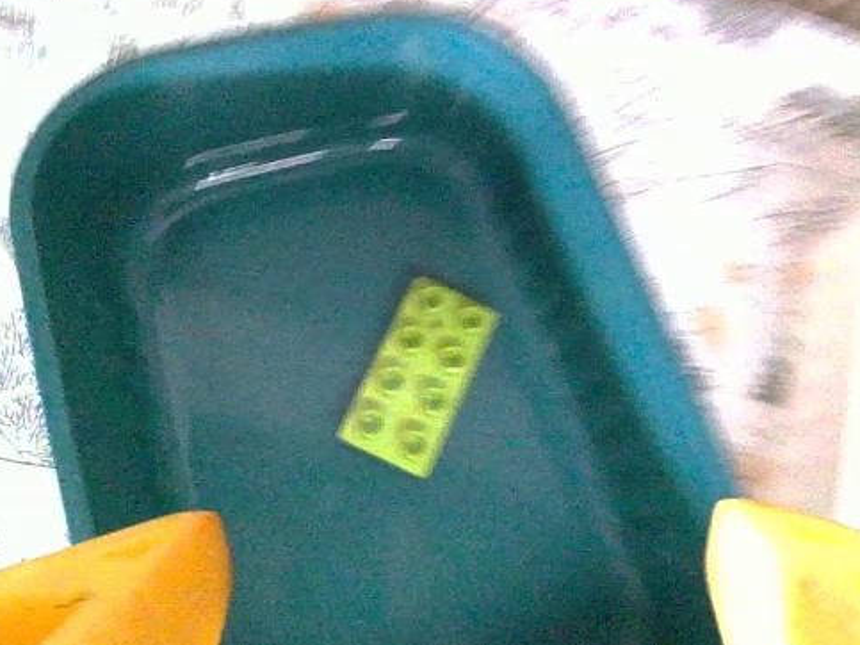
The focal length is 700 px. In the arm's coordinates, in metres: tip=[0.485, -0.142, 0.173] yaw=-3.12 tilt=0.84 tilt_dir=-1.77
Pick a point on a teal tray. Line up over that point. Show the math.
Teal tray: pixel (59, 216)
Where the gripper would land: (361, 548)
Offset right in the image ≈ -0.093 m
Offset up in the image ≈ 0.087 m
Image right, in the arm's axes = (cos(yaw), sin(yaw)) = (cos(-3.12), sin(-3.12)) = (-1.000, -0.022)
Image up, in the arm's axes = (-sin(yaw), cos(yaw)) = (0.022, -1.000)
Move = offset right × image right + offset up × image up = -0.093 × (-1.000, -0.022) + 0.087 × (0.022, -1.000) = (0.095, -0.085) m
Goal = tip + move = (0.485, -0.142) + (0.095, -0.085) = (0.580, -0.227) m
Distance to move = √(0.095² + (-0.085)²) = 0.127 m
Lined up before the move (within 0.02 m)? 0.127 ≥ 0.02, so no
